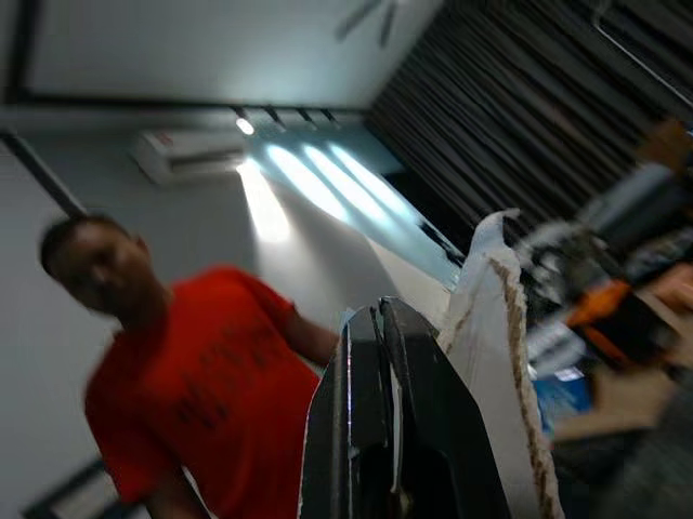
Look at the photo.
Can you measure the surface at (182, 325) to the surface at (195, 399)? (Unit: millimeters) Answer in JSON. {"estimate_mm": 150}
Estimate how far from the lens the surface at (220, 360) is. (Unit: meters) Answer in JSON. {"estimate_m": 0.876}
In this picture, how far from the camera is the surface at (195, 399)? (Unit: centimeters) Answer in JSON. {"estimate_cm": 83.2}
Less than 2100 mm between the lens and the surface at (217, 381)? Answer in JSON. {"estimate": true}
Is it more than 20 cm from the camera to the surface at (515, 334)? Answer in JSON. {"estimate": false}
